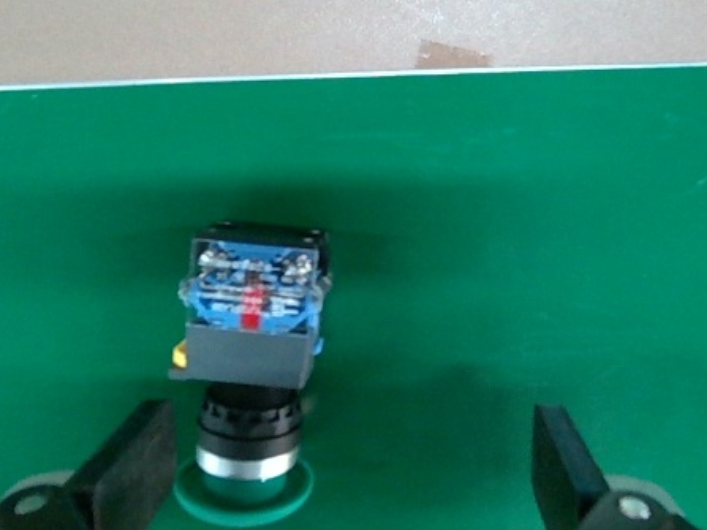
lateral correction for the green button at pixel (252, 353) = left
